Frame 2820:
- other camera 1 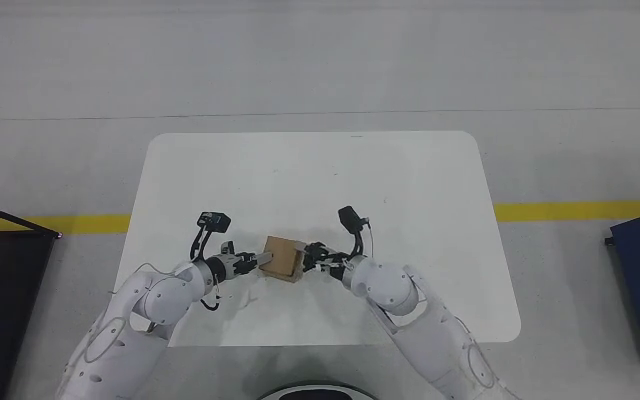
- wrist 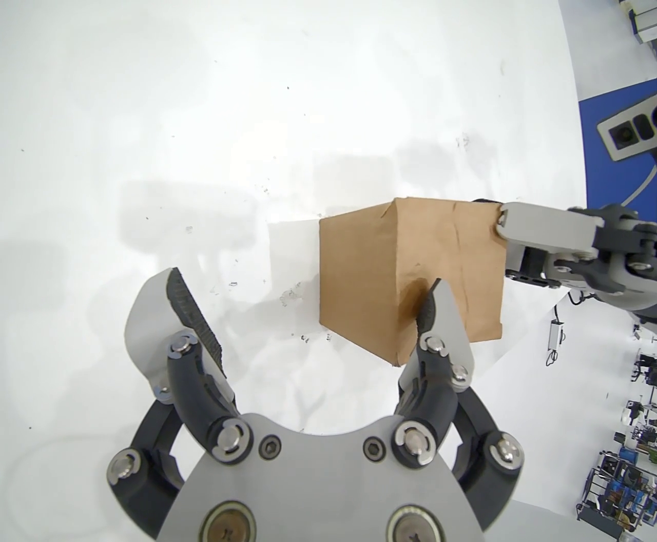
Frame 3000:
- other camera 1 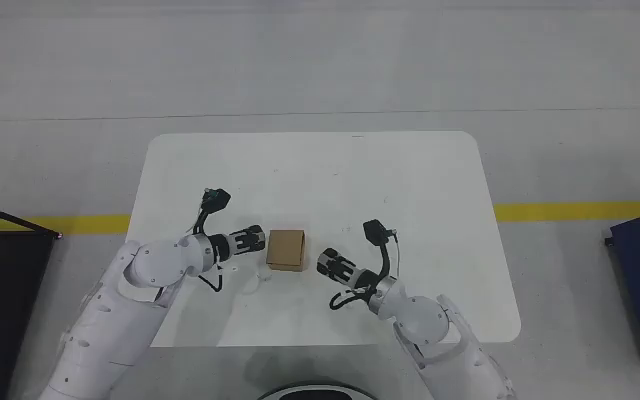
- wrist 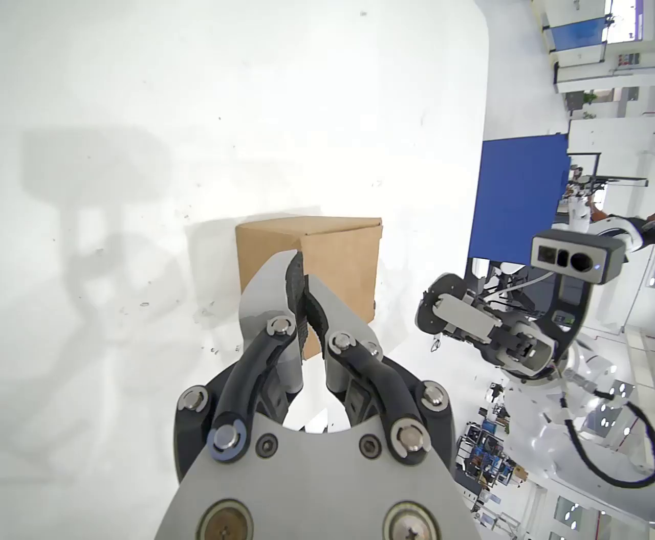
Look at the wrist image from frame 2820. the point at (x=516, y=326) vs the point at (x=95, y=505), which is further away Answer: the point at (x=516, y=326)
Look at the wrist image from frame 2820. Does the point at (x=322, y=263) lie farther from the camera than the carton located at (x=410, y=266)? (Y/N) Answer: Y
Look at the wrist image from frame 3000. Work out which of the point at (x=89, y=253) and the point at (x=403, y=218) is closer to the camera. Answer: the point at (x=89, y=253)
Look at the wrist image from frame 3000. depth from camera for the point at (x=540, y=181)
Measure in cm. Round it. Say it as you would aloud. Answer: one hundred nine centimetres
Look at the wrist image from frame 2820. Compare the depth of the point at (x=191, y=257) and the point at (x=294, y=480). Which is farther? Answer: the point at (x=191, y=257)
